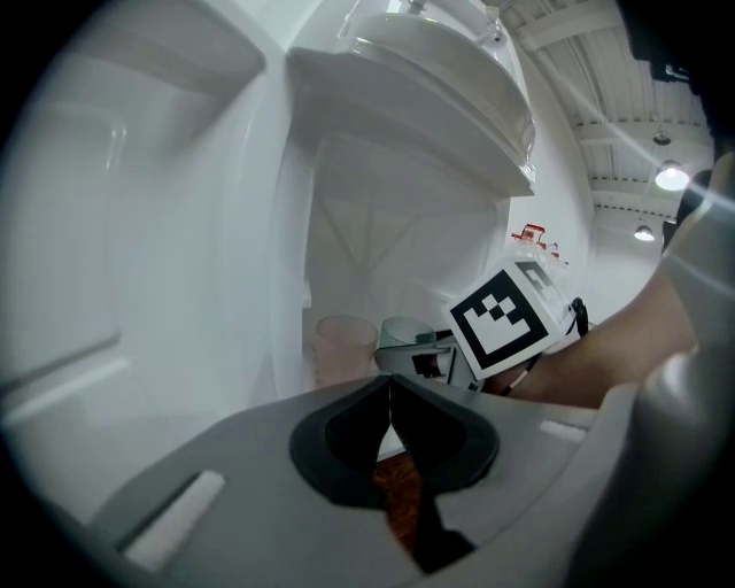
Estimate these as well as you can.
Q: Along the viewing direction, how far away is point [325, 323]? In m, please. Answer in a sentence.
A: From where the picture was taken, point [325, 323] is about 0.220 metres away.
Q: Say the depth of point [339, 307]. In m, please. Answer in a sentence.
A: Along the camera's viewing axis, point [339, 307] is 0.319 metres out.
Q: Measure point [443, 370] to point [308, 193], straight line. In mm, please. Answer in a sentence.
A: Measured point to point, point [443, 370] and point [308, 193] are 183 millimetres apart.
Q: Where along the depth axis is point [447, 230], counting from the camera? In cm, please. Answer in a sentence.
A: Relative to the camera, point [447, 230] sits at a depth of 27.8 centimetres.
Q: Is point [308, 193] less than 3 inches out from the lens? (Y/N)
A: N.
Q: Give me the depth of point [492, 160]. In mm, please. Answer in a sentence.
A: Looking through the camera, point [492, 160] is about 130 millimetres away.
